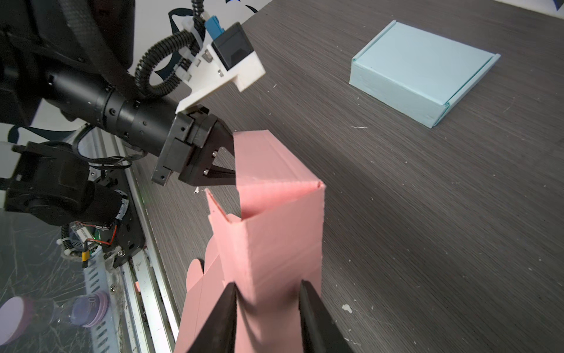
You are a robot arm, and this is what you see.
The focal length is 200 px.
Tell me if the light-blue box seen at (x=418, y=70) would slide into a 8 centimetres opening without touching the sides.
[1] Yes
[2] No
2
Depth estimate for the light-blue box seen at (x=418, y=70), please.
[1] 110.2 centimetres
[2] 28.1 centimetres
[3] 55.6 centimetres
2
